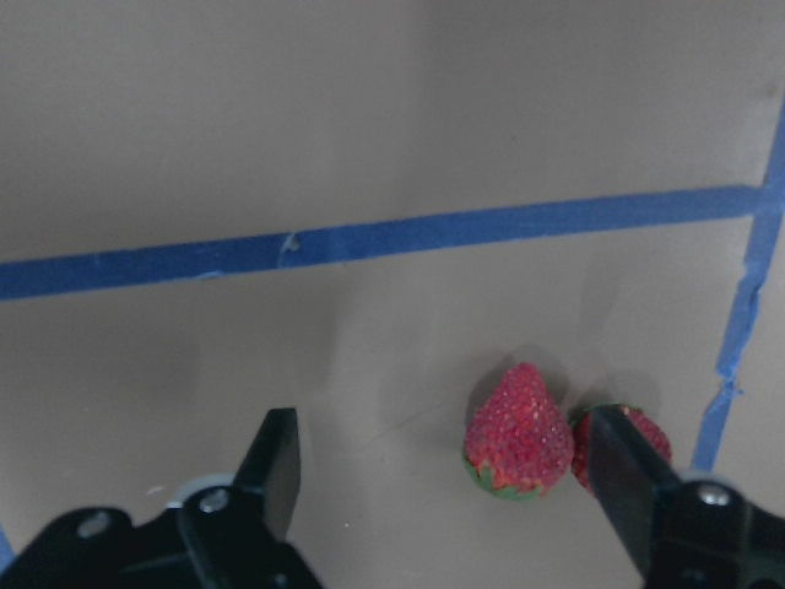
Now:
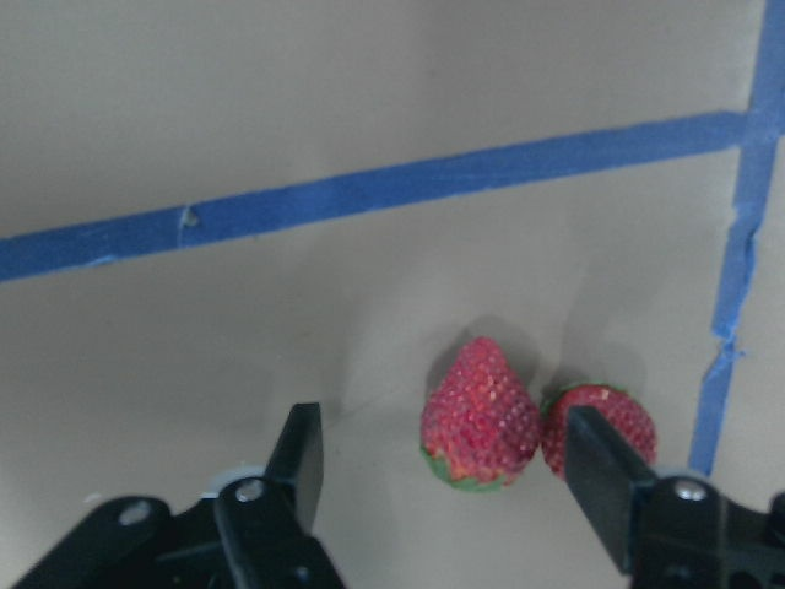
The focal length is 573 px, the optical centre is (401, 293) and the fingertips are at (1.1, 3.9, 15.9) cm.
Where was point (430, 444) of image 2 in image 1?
[475, 455]
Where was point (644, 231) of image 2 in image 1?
[669, 280]
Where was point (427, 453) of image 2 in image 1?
[470, 464]
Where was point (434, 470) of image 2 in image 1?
[476, 479]
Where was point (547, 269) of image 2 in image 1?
[585, 307]
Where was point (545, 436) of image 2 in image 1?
[576, 453]
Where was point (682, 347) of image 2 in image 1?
[691, 382]
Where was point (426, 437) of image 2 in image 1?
[472, 449]
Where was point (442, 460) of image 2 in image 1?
[486, 470]
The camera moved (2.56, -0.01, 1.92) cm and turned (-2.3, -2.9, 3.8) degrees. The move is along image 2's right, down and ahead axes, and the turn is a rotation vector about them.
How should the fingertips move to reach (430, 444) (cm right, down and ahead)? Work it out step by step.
In image 1: (475, 455)
Lens distortion: small
With the camera's turn undone = (475, 455) rotated by (2.3, 2.9, -3.8) degrees = (514, 425)
Shift in x = 514 - 430 = 84 px
Pixels from centre = 514 - 401 = 113 px
Depth = (focal length * move right - pixels from centre * move ahead) / shift = (573 * 2.56 - 113 * 1.92) / 84 = (1466.88 - 216.96) / 84 = 1249.92 / 84 = 14.9 cm
Right of the camera = (x - centre x) * depth / focal length = (430 - 401) * 14.9 / 573 = 0.8 cm
Down from the camera = (y - centre y) * depth / focal length = (444 - 293) * 14.9 / 573 = 3.9 cm
Offset = (right, down, depth) - fingertips = (0.8, 3.9, 14.9) - (1.1, 3.9, 15.9) = (-0.3, 0.0, -1.0) cm
Between the fingers? yes
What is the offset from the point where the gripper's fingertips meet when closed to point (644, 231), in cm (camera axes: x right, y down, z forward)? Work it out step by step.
In image 1: (669, 280)
Lens distortion: small
With the camera's turn undone = (669, 280) rotated by (2.3, 2.9, -3.8) degrees = (704, 237)
Shift in x = 704 - 644 = 60 px
Pixels from centre = 704 - 401 = 303 px
Depth = (focal length * move right - pixels from centre * move ahead) / shift = (573 * 2.56 - 303 * 1.92) / 60 = (1466.88 - 581.76) / 60 = 885.12 / 60 = 14.8 cm
Right of the camera = (x - centre x) * depth / focal length = (644 - 401) * 14.8 / 573 = 6.3 cm
Down from the camera = (y - centre y) * depth / focal length = (231 - 293) * 14.8 / 573 = -1.6 cm
Offset = (right, down, depth) - fingertips = (6.3, -1.6, 14.8) - (1.1, 3.9, 15.9) = (5.2, -5.5, -1.1) cm
Between the fingers? no
